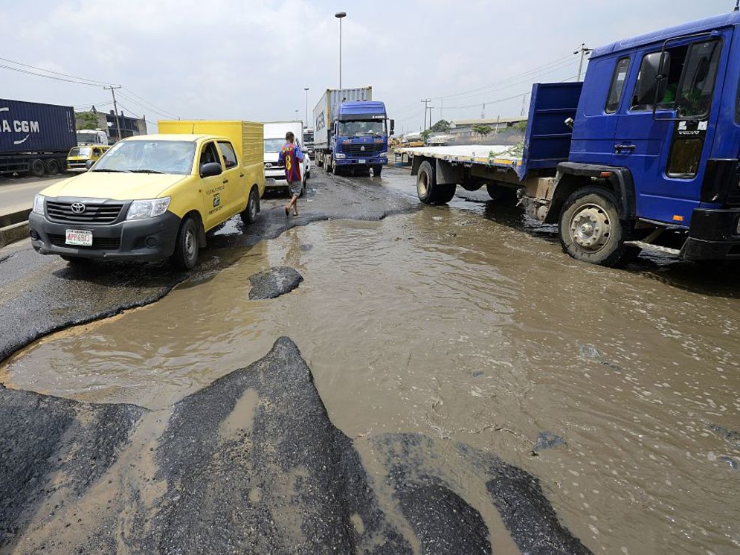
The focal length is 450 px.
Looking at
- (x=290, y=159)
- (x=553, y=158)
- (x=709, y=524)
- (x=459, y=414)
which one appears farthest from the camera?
(x=290, y=159)

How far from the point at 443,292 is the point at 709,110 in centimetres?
322

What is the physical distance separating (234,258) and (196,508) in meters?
4.81

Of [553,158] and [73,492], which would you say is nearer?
[73,492]

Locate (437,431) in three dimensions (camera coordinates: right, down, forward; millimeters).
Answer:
(416, 947, 2758)

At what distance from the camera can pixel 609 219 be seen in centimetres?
582

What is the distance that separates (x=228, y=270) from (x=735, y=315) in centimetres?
575

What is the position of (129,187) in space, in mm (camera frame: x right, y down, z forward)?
(-2843, -1058, 5285)

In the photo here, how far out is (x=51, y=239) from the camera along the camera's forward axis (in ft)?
16.9

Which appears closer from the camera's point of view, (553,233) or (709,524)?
(709,524)

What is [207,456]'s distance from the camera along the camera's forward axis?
248 cm

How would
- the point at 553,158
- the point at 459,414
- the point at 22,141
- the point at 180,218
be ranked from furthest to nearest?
the point at 22,141 > the point at 553,158 > the point at 180,218 > the point at 459,414

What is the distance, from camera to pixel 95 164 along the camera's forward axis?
6203mm

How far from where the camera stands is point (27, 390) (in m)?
3.12

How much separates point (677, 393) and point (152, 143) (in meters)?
6.81

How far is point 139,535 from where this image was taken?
200cm

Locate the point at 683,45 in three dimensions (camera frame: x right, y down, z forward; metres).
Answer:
(3.35, -2.48, 4.82)

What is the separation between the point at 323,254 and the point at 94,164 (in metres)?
3.42

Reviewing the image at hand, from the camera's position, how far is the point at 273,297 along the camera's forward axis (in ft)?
16.3

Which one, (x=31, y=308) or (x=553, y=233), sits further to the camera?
(x=553, y=233)

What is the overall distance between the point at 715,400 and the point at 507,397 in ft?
4.63

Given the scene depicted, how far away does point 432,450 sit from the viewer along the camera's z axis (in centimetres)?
259

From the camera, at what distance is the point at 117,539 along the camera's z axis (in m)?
1.98
